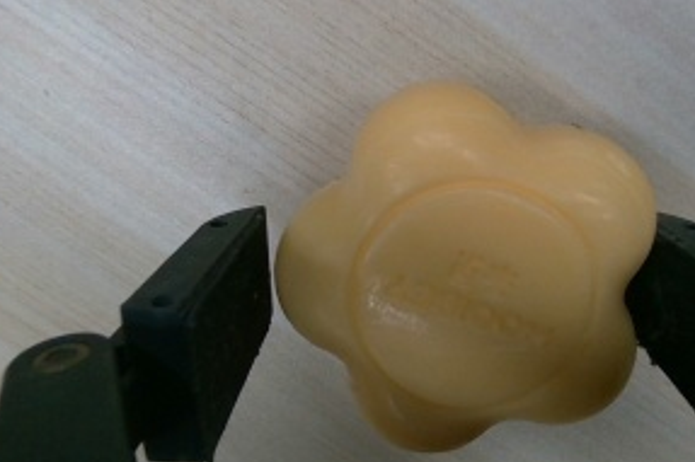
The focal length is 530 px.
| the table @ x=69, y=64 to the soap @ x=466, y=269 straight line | 9.8 centimetres |
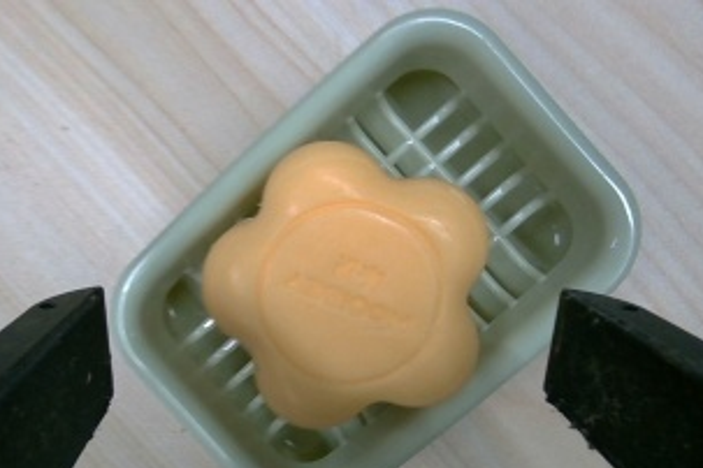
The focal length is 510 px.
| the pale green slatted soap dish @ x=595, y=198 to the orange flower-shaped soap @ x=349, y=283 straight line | 6.9 centimetres |
